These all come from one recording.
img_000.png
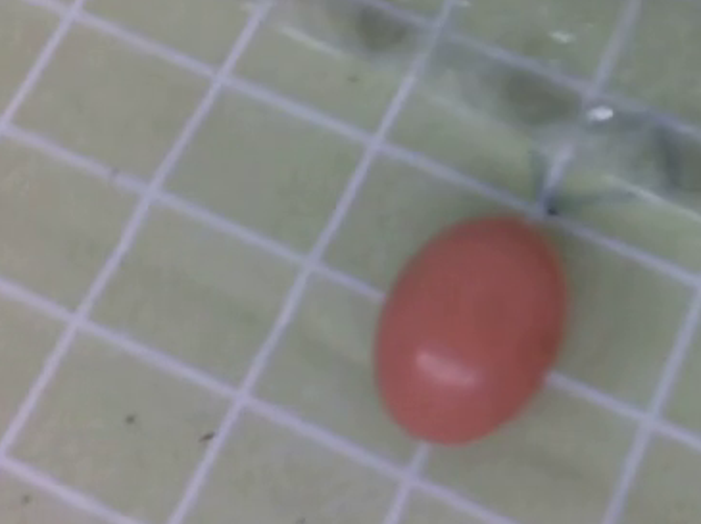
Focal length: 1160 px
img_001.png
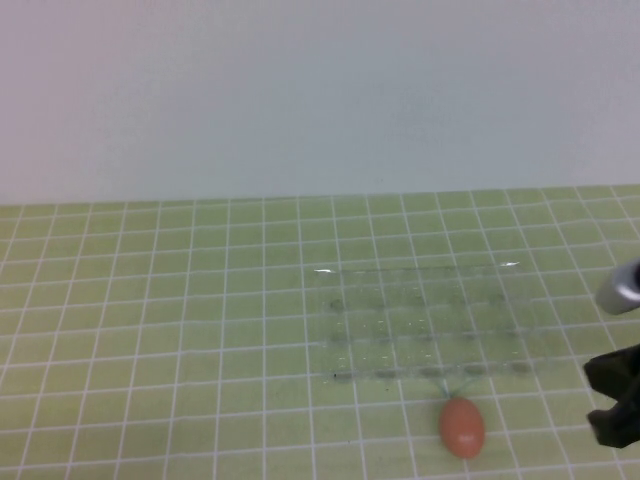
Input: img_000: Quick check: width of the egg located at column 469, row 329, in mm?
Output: 42 mm
